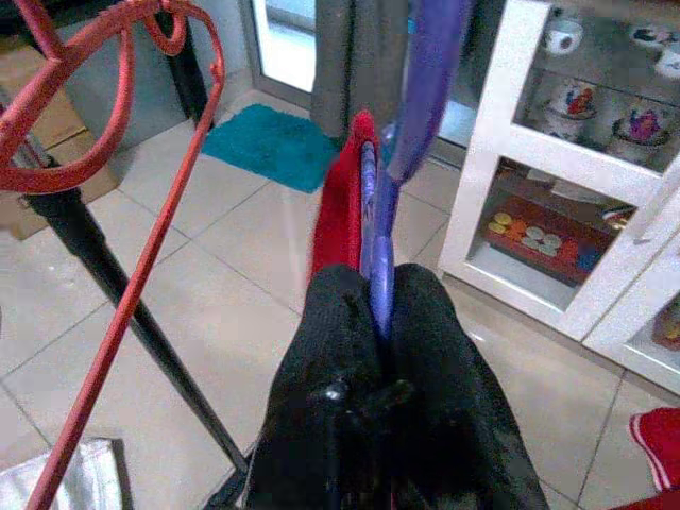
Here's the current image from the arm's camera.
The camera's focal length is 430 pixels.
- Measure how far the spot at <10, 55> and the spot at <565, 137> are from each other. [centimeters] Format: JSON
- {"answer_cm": 127.6}
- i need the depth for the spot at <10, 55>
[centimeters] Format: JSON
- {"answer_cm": 105.4}
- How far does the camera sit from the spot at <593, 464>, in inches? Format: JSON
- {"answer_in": 31.9}
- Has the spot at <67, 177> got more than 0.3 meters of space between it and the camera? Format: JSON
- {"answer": false}
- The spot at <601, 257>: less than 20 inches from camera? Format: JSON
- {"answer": false}
